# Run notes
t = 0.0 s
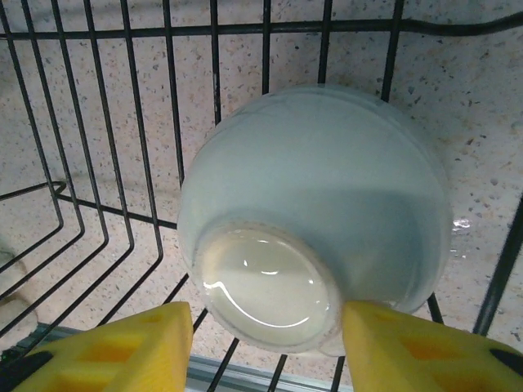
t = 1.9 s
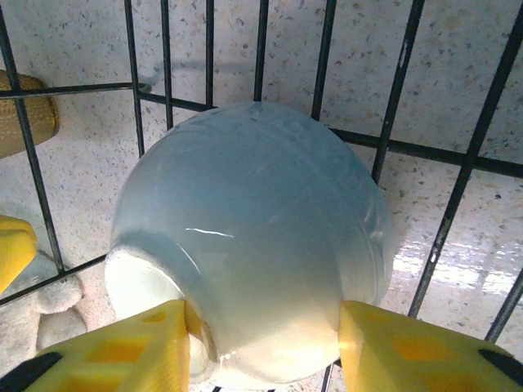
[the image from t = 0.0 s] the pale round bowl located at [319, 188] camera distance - 9cm
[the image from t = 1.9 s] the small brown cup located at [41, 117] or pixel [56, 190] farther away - Pixel [56, 190]
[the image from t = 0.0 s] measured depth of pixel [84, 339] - 7cm
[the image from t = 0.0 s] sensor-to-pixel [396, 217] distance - 9cm
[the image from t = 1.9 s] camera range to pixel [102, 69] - 21cm
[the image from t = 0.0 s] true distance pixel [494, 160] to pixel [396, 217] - 8cm
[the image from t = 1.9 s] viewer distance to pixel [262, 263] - 8cm
